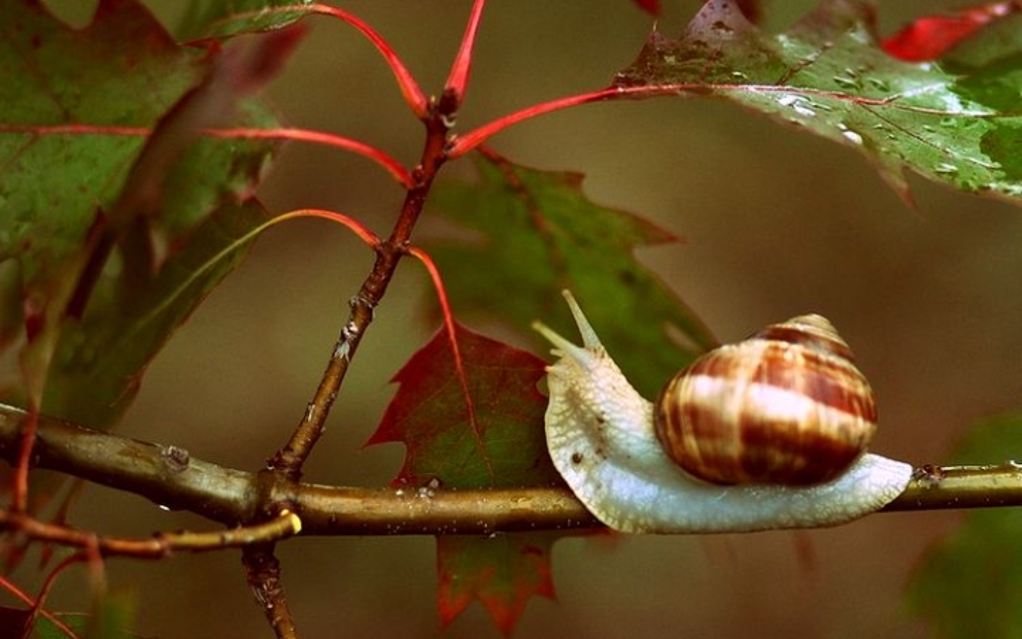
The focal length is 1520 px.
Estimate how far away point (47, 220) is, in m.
0.248
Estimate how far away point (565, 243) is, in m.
0.297
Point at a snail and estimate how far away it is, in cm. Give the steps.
Location: (721, 465)
Opposite edges: (545, 428), (911, 467)
Span in pixels = √((911 − 545)² + (467 − 428)²) = 368 px
True span ≈ 6.6 cm
Depth = focal length × true span / span in pixels = 1520 × 6.6 / 368 = 27.3 cm
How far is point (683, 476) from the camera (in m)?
0.279
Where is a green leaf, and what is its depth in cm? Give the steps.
Location: (558, 259)
Opposite edges: (439, 188), (703, 350)
Span in pixels = √((703 − 439)² + (350 − 188)²) = 310 px
True span ≈ 6.1 cm
Depth = focal length × true span / span in pixels = 1520 × 6.1 / 310 = 29.9 cm
